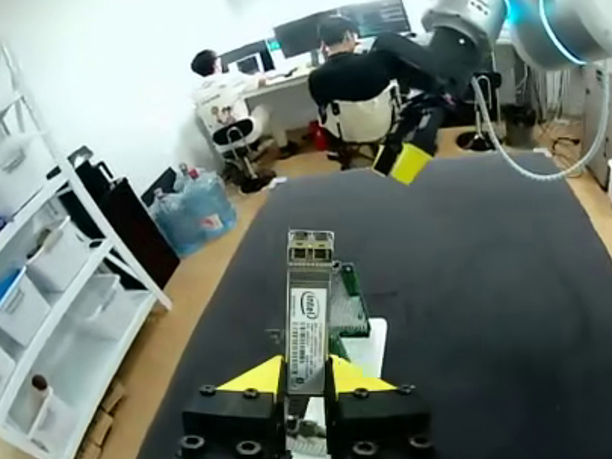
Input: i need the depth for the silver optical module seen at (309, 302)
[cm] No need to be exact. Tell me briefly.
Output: 12 cm from the camera.
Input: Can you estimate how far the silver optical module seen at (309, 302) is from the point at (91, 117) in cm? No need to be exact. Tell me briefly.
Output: ~232 cm
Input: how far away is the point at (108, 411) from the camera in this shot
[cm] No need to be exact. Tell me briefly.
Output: Around 115 cm.
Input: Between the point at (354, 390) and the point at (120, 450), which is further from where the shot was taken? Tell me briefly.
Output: I'd go with the point at (120, 450).
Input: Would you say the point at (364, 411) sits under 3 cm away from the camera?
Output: No
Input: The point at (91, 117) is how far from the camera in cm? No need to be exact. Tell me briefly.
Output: Approximately 172 cm.
